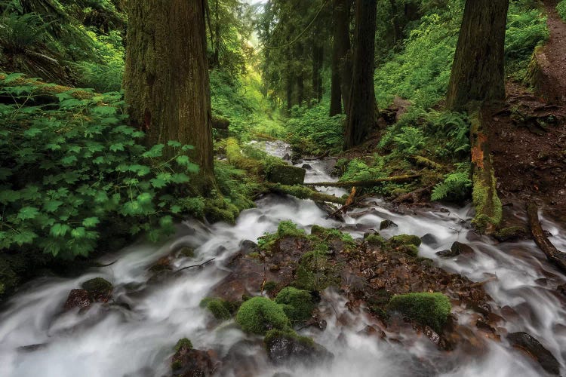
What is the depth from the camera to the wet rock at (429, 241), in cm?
417.6
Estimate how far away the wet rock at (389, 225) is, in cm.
455.1
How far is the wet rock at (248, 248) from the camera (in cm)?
391.1
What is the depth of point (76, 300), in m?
2.836
